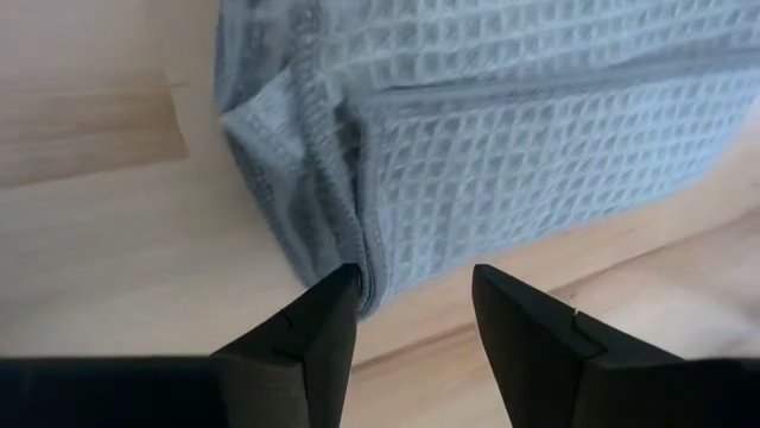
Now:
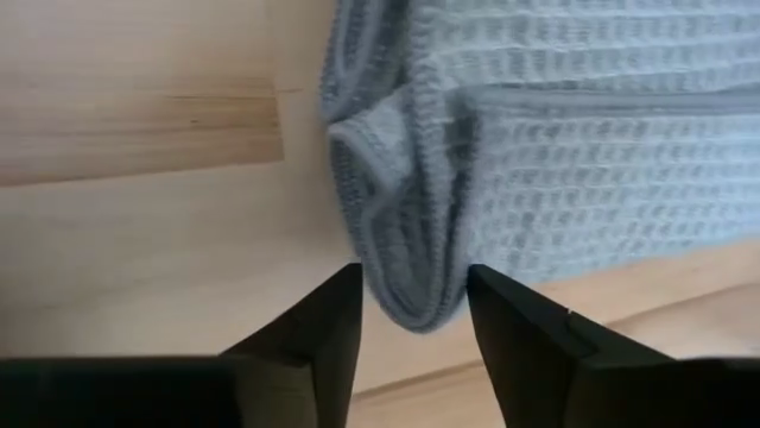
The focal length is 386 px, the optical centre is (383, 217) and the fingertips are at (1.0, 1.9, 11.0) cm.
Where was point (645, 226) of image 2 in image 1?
[567, 200]
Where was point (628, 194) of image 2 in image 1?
[547, 173]
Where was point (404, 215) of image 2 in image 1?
[323, 205]
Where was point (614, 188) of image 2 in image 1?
[531, 170]
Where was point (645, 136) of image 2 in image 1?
[554, 117]
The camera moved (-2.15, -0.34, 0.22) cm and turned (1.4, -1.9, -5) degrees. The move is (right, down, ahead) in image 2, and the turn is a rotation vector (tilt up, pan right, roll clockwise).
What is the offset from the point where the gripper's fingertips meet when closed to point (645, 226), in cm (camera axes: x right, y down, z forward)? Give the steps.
Match in image 1: (567, 200)
Lens distortion: small
With the camera's turn undone = (567, 200) rotated by (-1.4, 1.9, 5) degrees = (583, 226)
Parallax in x = 583 - 645 = -62 px
Pixels from centre = 583 - 383 = 200 px
Depth = (focal length * move right - pixels from centre * move ahead) / parallax = (386 * (-2.15) - 200 * 0.22) / (-62) = (-829.9 - 44) / (-62) = -873.9 / (-62) = 14.1 cm
Right of the camera = (x - centre x) * depth / focal length = (645 - 383) * 14.1 / 386 = 9.6 cm
Down from the camera = (y - centre y) * depth / focal length = (226 - 217) * 14.1 / 386 = 0.3 cm
Offset = (right, down, depth) - fingertips = (9.6, 0.3, 14.1) - (1.0, 1.9, 11.0) = (8.6, -1.6, 3.1) cm
If I closed now, would that point be between the fingertips? no
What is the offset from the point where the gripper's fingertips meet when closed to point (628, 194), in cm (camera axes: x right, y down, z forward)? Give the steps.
Match in image 1: (547, 173)
Lens distortion: small
With the camera's turn undone = (547, 173) rotated by (-1.4, 1.9, 5) degrees = (565, 197)
Parallax in x = 565 - 628 = -63 px
Pixels from centre = 565 - 383 = 182 px
Depth = (focal length * move right - pixels from centre * move ahead) / parallax = (386 * (-2.15) - 182 * 0.22) / (-63) = (-829.9 - 40.04) / (-63) = -869.94 / (-63) = 13.8 cm
Right of the camera = (x - centre x) * depth / focal length = (628 - 383) * 13.8 / 386 = 8.8 cm
Down from the camera = (y - centre y) * depth / focal length = (194 - 217) * 13.8 / 386 = -0.8 cm
Offset = (right, down, depth) - fingertips = (8.8, -0.8, 13.8) - (1.0, 1.9, 11.0) = (7.8, -2.7, 2.8) cm
If I closed now, would that point be between the fingertips? no
